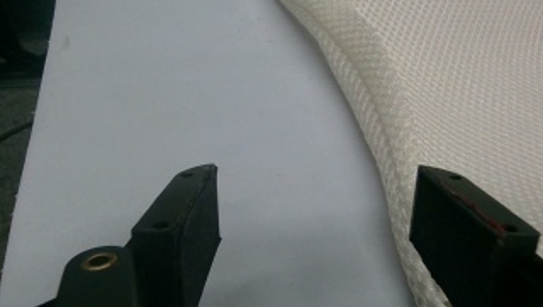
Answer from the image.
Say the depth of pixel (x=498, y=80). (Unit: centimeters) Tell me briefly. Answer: 20.8 centimeters or so.
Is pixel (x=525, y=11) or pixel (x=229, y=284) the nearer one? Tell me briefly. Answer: I'd say pixel (x=229, y=284).
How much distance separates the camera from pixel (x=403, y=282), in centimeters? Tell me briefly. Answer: Approximately 12.6 centimeters.
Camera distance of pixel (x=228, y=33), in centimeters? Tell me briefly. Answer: Approximately 22.2 centimeters.
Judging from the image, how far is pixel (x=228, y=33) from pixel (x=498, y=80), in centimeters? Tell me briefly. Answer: Straight line: 15.8 centimeters.
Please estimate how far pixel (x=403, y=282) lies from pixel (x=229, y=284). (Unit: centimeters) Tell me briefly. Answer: Just about 6.1 centimeters.
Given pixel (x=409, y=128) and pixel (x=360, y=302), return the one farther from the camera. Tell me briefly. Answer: It would be pixel (x=409, y=128).
